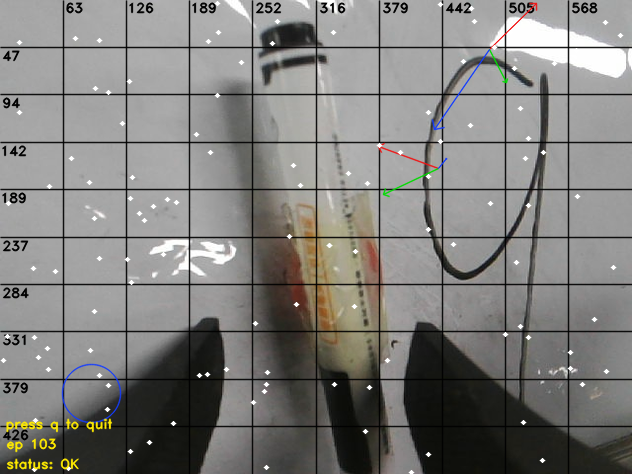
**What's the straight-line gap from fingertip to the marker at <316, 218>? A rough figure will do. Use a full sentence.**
Measured from the fingertips, the marker at <316, 218> is 33 mm away.

